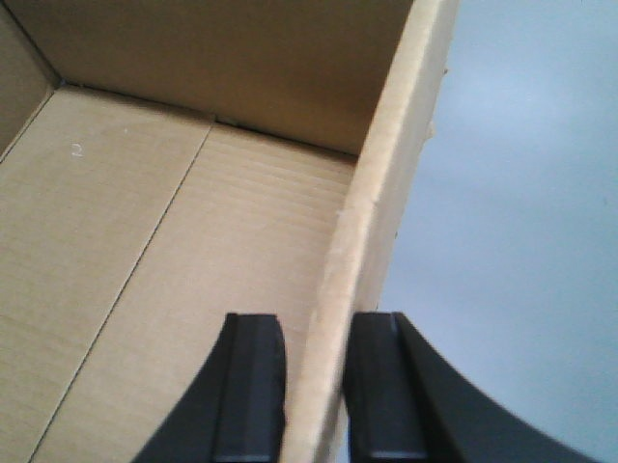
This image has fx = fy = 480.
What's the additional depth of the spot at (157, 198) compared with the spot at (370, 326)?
23.6 cm
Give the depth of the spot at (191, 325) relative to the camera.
29.5 cm
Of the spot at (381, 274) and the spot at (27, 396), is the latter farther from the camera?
Yep
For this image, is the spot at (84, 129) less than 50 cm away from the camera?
Yep
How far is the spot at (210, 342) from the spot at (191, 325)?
1.8 cm
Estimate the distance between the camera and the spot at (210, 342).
28.6 cm
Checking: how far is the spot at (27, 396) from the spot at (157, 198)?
14.3 cm
